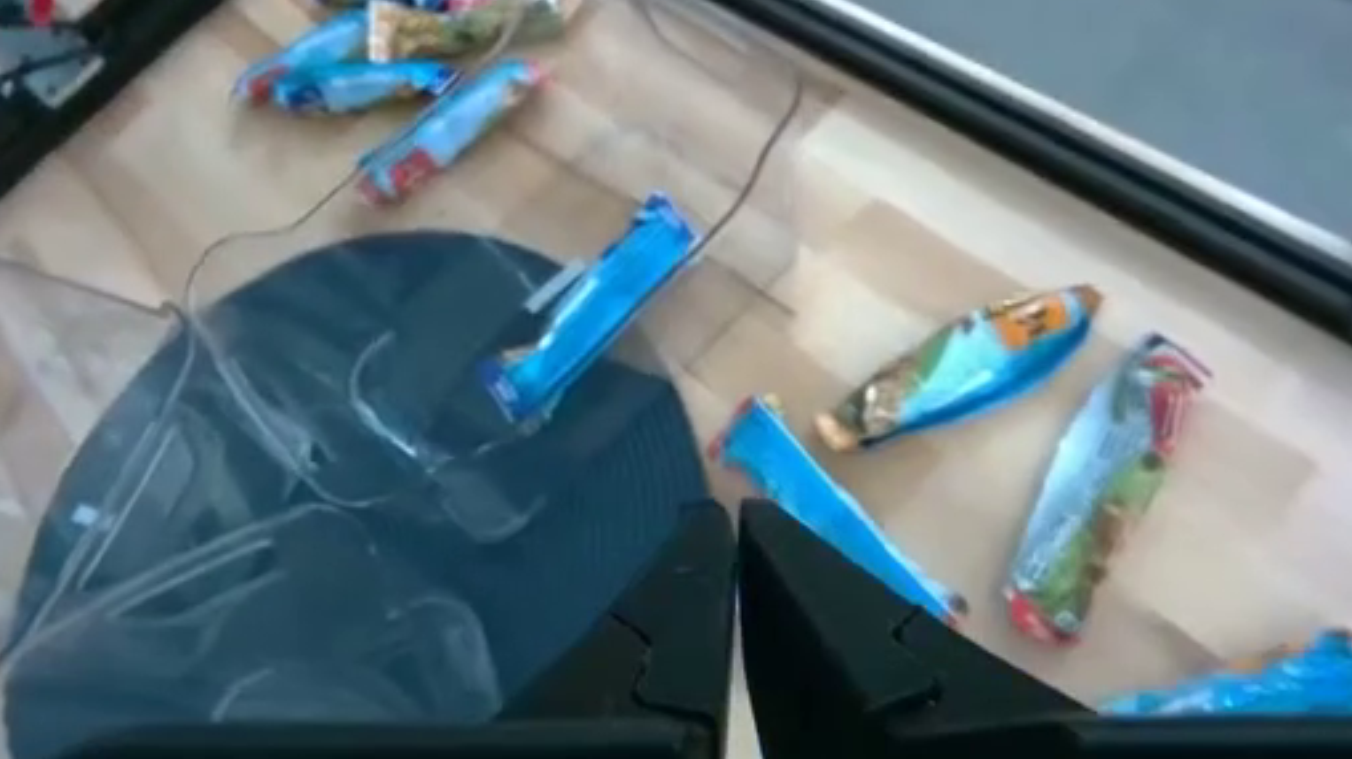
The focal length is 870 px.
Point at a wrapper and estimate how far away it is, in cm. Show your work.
Pixel: (994, 354)
Endpoints: (825, 439), (1100, 301)
Size in pixels = sqrt((1100 - 825)**2 + (439 - 301)**2) = 308 px
Physical size ~ 12.7 cm
Distance from the camera = focal length * physical size / size in pixels = 870 * 12.7 / 308 = 35.9 cm
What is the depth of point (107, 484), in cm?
48.4
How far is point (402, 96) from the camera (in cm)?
54.5
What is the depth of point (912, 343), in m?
0.398
